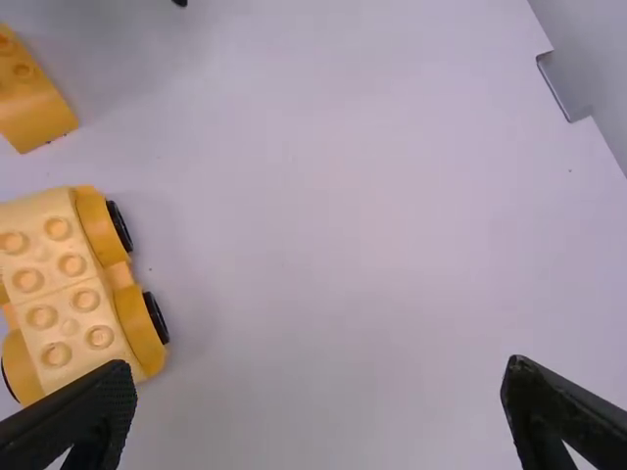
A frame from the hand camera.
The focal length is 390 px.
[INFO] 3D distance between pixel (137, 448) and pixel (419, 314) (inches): 7
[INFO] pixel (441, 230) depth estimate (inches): 10
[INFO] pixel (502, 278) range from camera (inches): 10
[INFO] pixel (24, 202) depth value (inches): 6
